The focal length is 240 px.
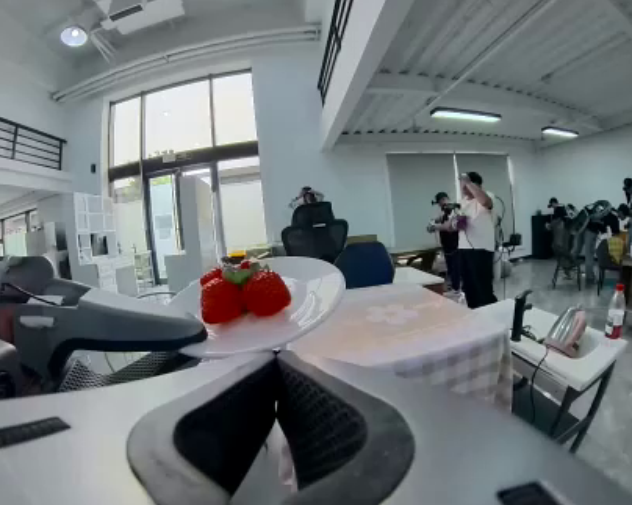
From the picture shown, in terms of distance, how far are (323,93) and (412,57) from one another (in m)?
2.34

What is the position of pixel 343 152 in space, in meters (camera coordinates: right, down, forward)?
(0.555, -1.881, 4.279)

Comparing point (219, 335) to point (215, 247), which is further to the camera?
point (215, 247)

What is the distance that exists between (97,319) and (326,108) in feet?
12.82

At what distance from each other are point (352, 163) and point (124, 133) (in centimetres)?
511.7

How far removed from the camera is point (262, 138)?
13.439ft

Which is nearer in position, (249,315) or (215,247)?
(249,315)

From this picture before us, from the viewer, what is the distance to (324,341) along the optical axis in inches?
26.42

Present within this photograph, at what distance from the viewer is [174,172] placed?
13.614ft

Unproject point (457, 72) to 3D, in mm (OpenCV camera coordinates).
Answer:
(1775, -2074, 2231)

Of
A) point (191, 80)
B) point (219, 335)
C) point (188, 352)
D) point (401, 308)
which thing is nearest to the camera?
point (188, 352)

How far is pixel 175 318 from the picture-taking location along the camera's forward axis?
4.76 inches

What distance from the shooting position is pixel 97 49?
2.79m

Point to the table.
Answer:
(413, 322)

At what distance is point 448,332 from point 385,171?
4.32 m

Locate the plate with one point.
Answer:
(294, 296)

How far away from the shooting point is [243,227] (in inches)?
178.53

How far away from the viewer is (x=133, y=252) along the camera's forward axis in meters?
4.07

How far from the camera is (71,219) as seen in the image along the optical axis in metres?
2.48
